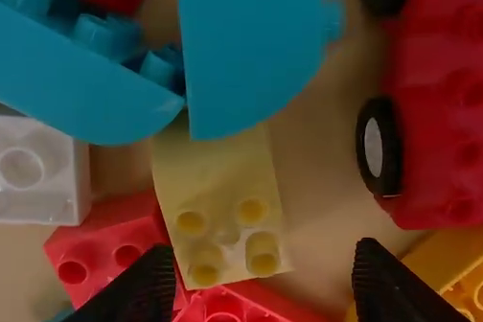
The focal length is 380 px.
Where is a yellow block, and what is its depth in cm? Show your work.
Pixel: (216, 185)
Endpoints: (161, 208), (276, 186)
Apparent span = sqrt((276 - 161)^2 + (208 - 186)^2) = 117 px
True span ≈ 3.1 cm
Depth = focal length * true span / apparent span = 380 * 3.1 / 117 = 10.1 cm
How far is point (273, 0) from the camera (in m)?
0.076
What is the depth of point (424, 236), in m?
0.129
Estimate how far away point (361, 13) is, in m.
0.109
